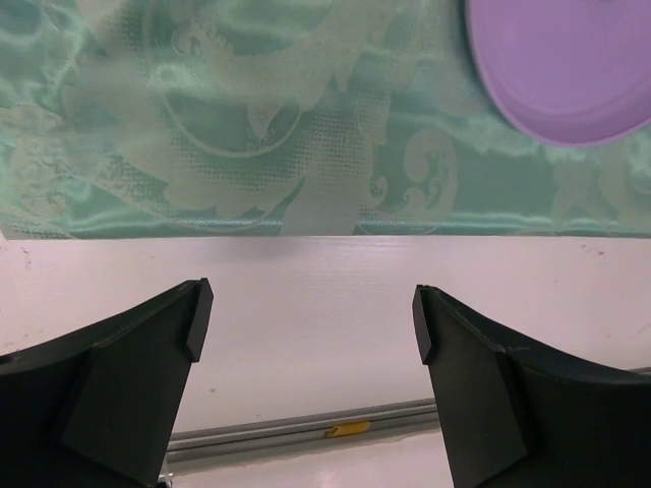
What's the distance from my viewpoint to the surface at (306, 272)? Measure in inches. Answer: Approximately 10.6 in.
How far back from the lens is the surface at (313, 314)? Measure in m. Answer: Approximately 0.290 m.
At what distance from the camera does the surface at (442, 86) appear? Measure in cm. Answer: Approximately 22.7 cm.
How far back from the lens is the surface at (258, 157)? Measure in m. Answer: Approximately 0.215 m.
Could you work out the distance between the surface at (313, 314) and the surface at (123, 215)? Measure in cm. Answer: Approximately 14.4 cm.
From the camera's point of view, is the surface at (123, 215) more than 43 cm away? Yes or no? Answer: No.
